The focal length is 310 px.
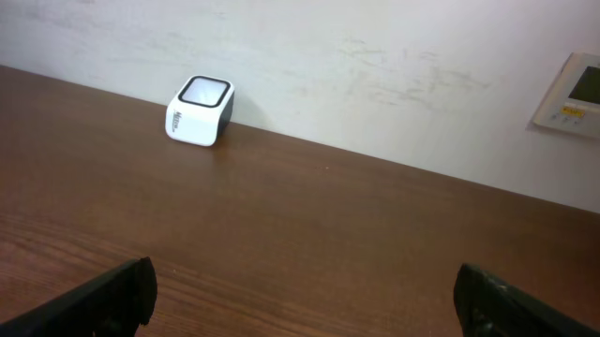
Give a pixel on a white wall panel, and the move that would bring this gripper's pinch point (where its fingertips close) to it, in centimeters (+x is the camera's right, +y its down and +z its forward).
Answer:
(574, 96), offset (46.7, -15.4, 41.3)

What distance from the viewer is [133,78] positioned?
2.109 feet

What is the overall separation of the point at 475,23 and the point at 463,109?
5.71 inches

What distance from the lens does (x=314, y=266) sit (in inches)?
13.11

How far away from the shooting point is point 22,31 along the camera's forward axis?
0.64 metres

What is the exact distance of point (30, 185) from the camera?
35.8cm

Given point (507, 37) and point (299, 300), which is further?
point (507, 37)

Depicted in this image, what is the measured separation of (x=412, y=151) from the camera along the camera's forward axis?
612 millimetres

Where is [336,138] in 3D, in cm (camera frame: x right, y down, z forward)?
(8.0, -6.0, 62.7)

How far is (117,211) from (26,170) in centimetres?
14.4

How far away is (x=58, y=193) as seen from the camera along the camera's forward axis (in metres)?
0.36

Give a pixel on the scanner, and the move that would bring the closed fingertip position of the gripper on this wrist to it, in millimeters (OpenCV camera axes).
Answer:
(199,111), offset (-163, -127, 410)

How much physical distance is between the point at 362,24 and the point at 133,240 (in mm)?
474

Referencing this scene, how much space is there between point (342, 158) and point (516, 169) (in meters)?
0.34

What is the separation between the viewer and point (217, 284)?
29.0 centimetres

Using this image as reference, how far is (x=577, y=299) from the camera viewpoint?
370 mm

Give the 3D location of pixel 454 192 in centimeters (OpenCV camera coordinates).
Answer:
(28.9, 4.6, 55.7)

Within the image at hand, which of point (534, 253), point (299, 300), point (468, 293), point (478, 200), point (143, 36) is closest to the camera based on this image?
point (468, 293)

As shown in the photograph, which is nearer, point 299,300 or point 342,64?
point 299,300
